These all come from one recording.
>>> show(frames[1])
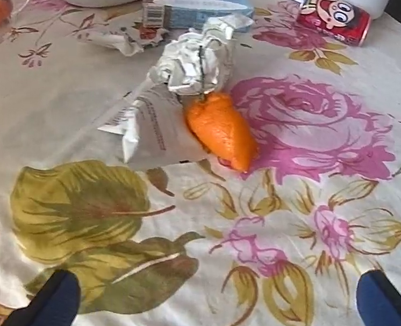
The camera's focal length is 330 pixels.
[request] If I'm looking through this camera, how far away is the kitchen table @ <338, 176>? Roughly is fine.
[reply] 245 mm.
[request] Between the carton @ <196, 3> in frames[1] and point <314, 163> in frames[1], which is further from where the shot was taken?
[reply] The carton @ <196, 3> in frames[1].
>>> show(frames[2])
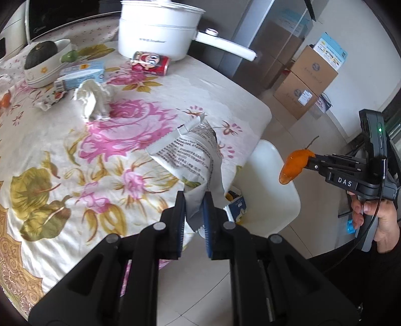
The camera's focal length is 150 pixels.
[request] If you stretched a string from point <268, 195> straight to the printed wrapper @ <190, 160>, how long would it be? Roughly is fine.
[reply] 388 mm.
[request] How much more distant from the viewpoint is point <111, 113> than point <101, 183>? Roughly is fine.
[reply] 55 mm.
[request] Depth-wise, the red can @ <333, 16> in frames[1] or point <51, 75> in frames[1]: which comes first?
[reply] Point <51, 75> in frames[1].
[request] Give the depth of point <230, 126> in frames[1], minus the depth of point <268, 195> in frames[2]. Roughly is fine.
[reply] -181 mm.
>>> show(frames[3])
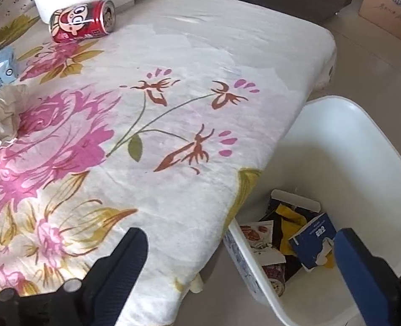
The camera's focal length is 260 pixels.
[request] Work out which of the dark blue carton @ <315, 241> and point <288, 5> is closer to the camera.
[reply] The dark blue carton @ <315, 241>.
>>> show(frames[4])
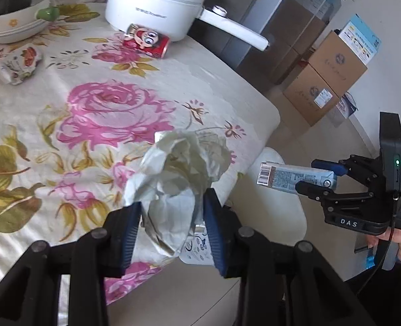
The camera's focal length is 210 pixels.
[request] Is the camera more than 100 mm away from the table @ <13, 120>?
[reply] Yes.
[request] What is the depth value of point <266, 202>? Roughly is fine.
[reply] 492 mm.
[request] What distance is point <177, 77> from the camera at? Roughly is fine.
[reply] 355 mm.
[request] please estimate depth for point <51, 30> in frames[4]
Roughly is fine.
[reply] 270 mm.
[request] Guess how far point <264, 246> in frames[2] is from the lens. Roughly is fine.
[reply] 63 mm.
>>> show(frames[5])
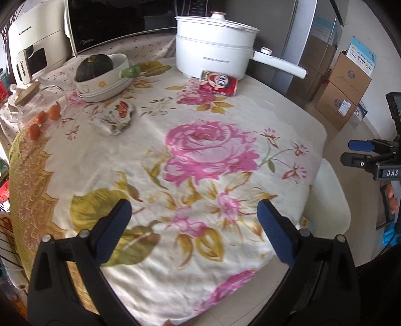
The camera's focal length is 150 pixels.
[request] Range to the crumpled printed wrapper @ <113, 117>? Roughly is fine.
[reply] 275 mm.
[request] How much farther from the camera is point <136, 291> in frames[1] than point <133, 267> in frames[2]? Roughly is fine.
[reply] 143 mm.
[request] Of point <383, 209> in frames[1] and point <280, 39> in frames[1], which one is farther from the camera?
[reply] Point <280, 39> in frames[1].
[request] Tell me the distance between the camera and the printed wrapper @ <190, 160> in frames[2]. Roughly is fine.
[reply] 123 mm.
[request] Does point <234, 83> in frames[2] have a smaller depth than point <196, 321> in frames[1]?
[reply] No.
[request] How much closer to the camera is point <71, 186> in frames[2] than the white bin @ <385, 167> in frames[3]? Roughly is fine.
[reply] 106 mm.
